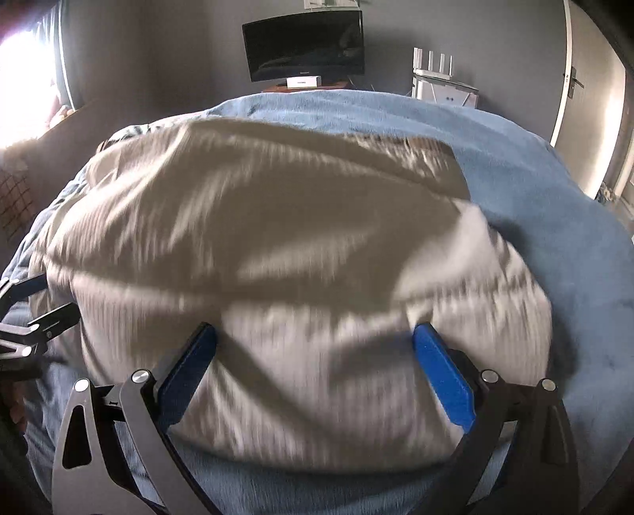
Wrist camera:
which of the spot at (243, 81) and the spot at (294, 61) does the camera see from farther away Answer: spot at (243, 81)
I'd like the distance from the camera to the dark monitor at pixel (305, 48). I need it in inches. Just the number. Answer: 40.6
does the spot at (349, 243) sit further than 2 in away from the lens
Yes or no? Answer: yes
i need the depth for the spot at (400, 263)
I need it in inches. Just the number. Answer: 5.0
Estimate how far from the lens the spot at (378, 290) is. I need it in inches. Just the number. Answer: 4.8
